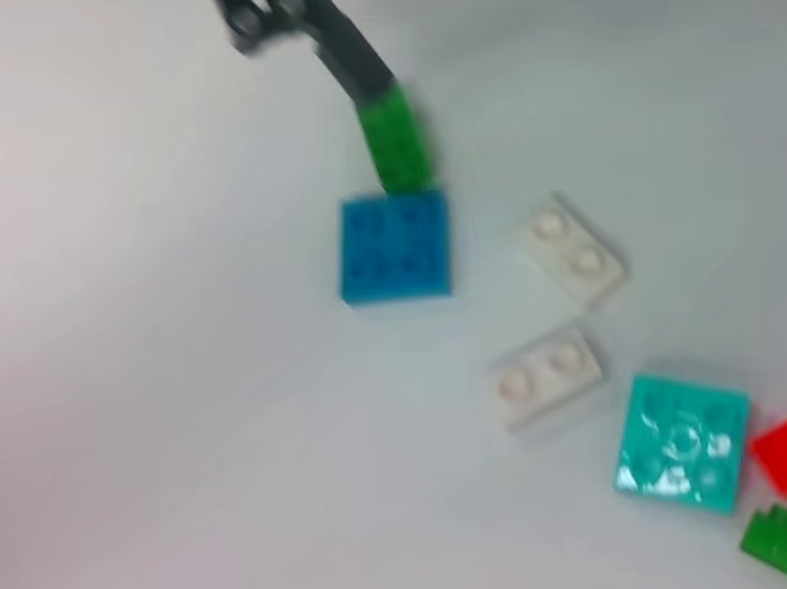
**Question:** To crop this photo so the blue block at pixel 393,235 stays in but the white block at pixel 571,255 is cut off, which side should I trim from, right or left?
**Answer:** right

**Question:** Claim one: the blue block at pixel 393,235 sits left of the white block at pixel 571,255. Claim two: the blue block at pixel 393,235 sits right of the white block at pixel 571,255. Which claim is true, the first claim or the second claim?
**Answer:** the first claim

